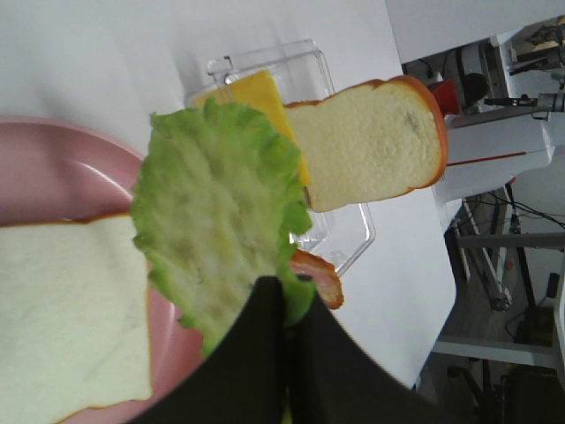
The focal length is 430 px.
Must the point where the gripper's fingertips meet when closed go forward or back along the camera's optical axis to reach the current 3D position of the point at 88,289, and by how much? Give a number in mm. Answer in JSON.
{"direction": "forward", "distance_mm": 112}

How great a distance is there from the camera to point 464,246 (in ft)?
9.215

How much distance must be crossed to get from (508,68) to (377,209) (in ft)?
9.672

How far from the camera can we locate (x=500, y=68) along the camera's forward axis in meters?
2.955

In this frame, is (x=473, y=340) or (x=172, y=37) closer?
(x=172, y=37)

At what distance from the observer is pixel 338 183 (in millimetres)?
395

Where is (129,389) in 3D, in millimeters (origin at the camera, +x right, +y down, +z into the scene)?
(-84, 109, 243)

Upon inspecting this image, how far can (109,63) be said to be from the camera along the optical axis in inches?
11.21

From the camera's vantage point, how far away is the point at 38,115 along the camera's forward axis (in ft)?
0.813

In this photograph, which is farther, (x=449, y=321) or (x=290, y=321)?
(x=449, y=321)

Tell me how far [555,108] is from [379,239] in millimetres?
1114

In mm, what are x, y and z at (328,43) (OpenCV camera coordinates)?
(55, -169, 497)

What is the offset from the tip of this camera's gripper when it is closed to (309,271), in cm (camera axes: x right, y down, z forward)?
(2.0, 2.4, 18.6)

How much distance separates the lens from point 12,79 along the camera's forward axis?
0.240 meters

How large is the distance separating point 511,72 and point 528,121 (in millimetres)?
1670

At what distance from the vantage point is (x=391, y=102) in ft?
1.143

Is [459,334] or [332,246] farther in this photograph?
[459,334]

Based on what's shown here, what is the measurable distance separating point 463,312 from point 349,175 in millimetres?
2637

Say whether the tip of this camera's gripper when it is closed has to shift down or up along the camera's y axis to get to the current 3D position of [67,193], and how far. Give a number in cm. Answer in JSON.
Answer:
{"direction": "up", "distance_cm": 3.1}

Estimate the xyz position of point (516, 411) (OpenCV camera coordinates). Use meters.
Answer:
(1.103, 1.021, 2.051)

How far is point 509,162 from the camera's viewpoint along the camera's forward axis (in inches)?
65.67

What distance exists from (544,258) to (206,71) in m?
3.945

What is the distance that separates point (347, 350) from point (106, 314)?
19.5cm

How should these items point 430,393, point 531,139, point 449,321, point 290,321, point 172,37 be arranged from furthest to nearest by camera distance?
point 449,321
point 430,393
point 531,139
point 172,37
point 290,321

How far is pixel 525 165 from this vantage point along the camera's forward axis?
5.388 feet

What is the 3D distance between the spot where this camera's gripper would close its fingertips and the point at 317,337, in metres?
0.037

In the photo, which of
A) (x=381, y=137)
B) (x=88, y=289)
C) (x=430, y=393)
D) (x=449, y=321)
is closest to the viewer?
(x=88, y=289)
